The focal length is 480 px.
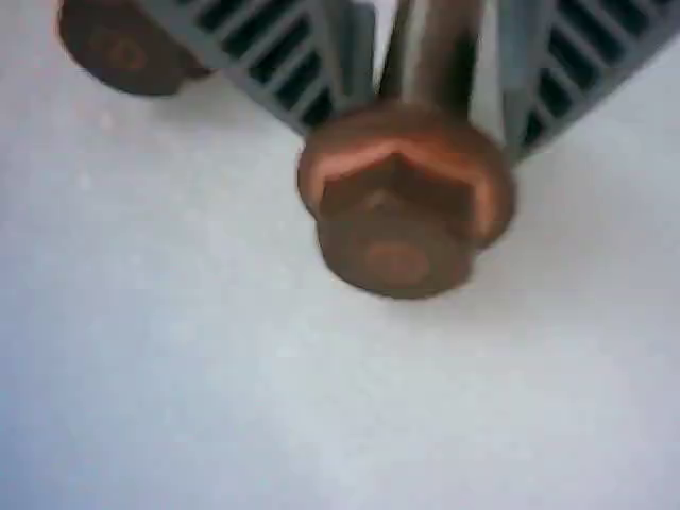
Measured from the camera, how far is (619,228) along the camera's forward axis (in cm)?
11.7

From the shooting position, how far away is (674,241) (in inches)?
4.73

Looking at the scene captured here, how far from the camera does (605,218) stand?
11.4 centimetres

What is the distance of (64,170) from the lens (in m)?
0.10

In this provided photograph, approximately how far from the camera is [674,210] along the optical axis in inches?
4.53

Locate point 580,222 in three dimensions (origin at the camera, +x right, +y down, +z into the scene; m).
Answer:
(0.059, -0.006, 0.114)

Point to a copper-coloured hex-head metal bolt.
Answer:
(395, 213)

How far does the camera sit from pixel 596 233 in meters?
0.12

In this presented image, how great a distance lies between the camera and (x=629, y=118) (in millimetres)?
101

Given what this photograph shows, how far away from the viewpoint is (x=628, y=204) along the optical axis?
113 millimetres

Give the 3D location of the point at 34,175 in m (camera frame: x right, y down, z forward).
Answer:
(-0.059, -0.015, 0.098)
